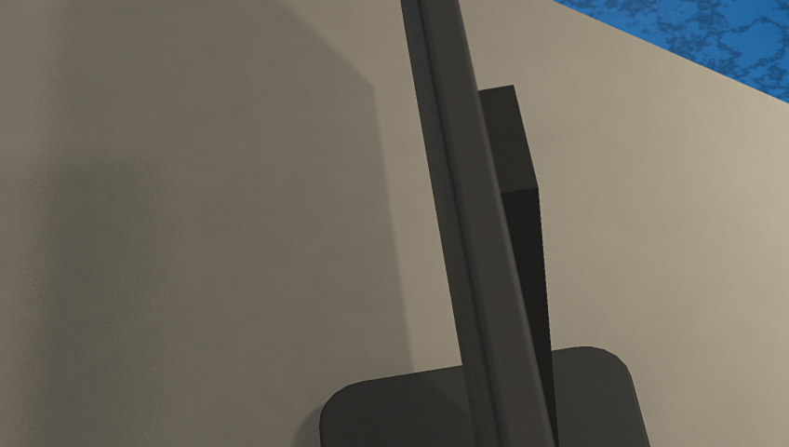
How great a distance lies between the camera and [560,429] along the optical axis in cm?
77.4

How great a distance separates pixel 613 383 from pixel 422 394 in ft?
0.336

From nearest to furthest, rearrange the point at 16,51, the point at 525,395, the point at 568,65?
the point at 525,395, the point at 568,65, the point at 16,51

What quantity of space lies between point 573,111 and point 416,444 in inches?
10.81

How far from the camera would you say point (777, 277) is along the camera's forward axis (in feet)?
2.748

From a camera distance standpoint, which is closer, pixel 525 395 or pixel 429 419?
pixel 525 395

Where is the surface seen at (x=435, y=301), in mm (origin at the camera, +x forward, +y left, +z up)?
(857, -24, -45)

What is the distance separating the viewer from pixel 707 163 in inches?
35.60

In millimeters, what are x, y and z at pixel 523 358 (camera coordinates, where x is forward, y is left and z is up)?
(249, -22, -23)

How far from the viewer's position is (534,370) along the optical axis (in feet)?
0.812

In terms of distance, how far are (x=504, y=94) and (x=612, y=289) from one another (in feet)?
1.033

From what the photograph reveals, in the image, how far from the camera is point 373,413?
796 mm

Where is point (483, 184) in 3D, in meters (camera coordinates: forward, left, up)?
(0.278, -0.017, 0.007)

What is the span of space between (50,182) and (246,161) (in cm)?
13.0

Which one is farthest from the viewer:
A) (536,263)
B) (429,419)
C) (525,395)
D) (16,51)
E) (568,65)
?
(16,51)

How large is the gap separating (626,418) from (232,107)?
14.42 inches

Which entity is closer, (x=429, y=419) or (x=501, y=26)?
(x=429, y=419)

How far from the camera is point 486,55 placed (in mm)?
998

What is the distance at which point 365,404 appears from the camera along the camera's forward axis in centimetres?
80.1

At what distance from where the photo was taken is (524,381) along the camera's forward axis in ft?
0.807

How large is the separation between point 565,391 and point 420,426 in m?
0.080

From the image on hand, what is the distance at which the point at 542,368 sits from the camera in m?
0.596
